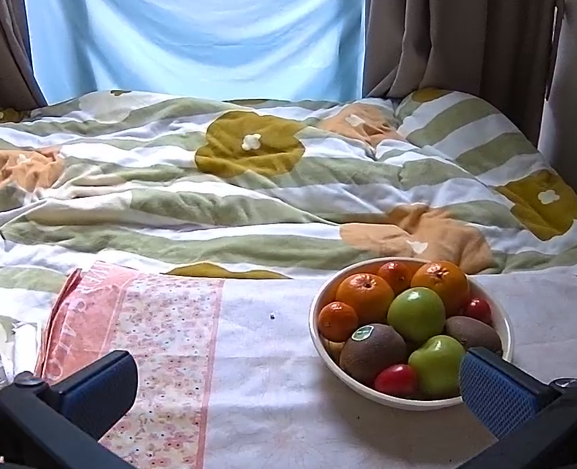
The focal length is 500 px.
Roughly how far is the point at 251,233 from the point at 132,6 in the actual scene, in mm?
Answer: around 1053 millimetres
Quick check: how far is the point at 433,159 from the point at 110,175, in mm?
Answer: around 730 millimetres
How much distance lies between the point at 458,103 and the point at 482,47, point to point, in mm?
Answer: around 252 millimetres
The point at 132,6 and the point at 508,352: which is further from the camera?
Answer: the point at 132,6
